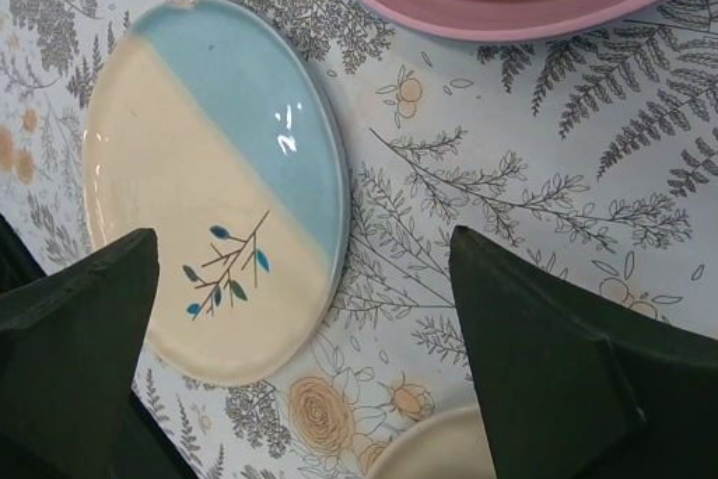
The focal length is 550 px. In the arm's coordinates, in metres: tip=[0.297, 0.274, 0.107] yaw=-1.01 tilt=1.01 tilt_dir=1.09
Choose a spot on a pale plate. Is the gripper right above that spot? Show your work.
Pale plate: pixel (440, 461)
Going straight down, the gripper lands at: (447, 208)
Gap right in the picture ≈ 0.005 m
Gap up in the picture ≈ -0.100 m
Picture right, in the arm's axes = (cos(yaw), sin(yaw)) = (cos(-1.01), sin(-1.01)) = (0.532, -0.847)
Picture up, in the arm's axes = (-sin(yaw), cos(yaw)) = (0.847, 0.532)
Move = gap right × picture right + gap up × picture up = 0.005 × (0.532, -0.847) + (-0.100) × (0.847, 0.532) = (-0.082, -0.057) m
New position = tip + move = (0.297, 0.274) + (-0.082, -0.057) = (0.215, 0.217) m
Distance to move = √((-0.082)² + (-0.057)²) = 0.100 m
Lined up (within 0.02 m)? 0.100 ≥ 0.02, so no
